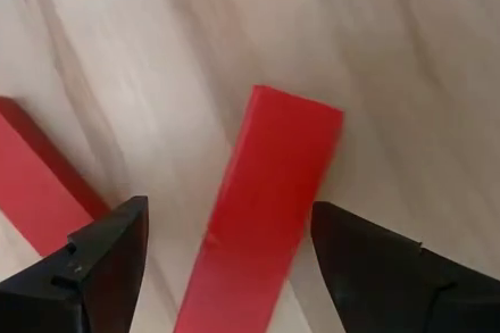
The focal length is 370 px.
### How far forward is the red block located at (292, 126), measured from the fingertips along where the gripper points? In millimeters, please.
15 mm along the approach axis.

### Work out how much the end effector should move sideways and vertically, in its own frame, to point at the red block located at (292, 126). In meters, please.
It's 0.017 m right and 0.024 m up in the gripper's frame.

